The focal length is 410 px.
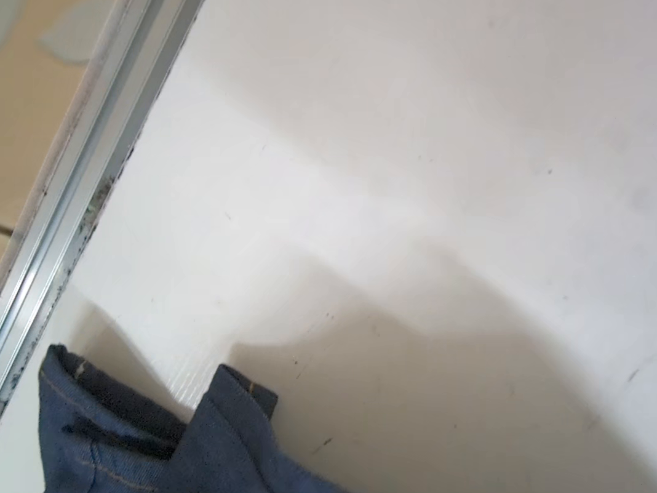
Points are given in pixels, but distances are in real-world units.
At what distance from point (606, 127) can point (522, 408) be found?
0.345 feet

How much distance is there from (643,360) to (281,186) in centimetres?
15.7

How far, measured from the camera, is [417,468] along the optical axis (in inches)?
6.86

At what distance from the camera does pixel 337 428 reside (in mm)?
179

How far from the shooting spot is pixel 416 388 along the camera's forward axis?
0.570ft

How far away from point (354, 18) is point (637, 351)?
0.164 metres

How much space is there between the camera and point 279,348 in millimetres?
183

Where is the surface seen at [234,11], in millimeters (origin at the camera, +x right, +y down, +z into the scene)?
(-41, -93, 184)

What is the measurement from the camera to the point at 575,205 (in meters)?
0.164

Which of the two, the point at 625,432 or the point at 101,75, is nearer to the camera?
the point at 625,432

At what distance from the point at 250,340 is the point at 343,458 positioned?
0.065 metres

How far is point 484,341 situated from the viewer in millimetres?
170

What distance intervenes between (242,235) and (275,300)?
31 millimetres

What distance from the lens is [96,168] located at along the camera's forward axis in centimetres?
21.6

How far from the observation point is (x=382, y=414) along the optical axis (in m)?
0.176

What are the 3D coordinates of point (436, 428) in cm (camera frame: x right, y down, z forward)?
(4.6, 7.3, 17.3)

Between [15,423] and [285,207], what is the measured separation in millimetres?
184

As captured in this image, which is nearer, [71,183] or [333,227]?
[333,227]

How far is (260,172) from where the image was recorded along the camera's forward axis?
0.183 m

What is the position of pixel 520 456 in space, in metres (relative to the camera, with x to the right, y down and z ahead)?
(0.079, 0.082, 0.168)
